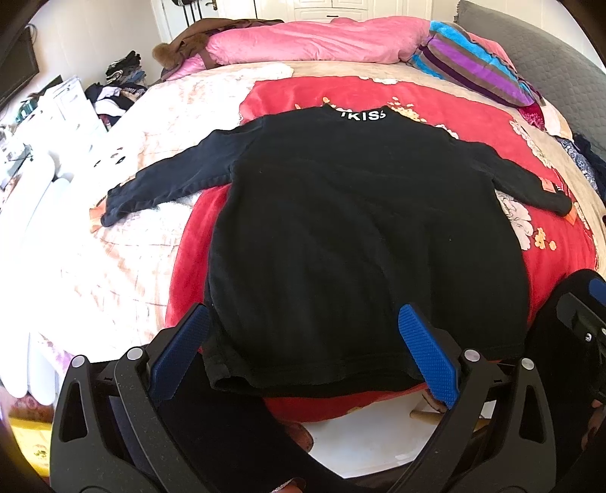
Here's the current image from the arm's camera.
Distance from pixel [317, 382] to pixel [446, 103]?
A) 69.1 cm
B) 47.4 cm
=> A
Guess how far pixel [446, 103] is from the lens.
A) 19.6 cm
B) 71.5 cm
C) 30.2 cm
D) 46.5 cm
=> D
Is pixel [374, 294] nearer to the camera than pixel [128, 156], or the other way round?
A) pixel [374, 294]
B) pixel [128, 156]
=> A
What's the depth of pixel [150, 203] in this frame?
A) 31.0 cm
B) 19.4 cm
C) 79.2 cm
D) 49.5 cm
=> A
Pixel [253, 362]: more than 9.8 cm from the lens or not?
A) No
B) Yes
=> B
